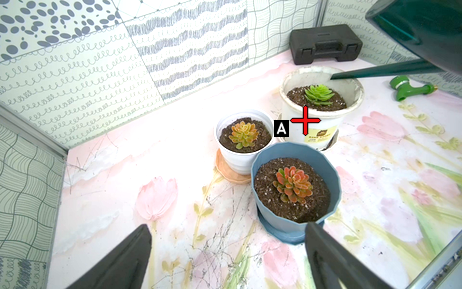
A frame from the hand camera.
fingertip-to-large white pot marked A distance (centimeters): 31.1
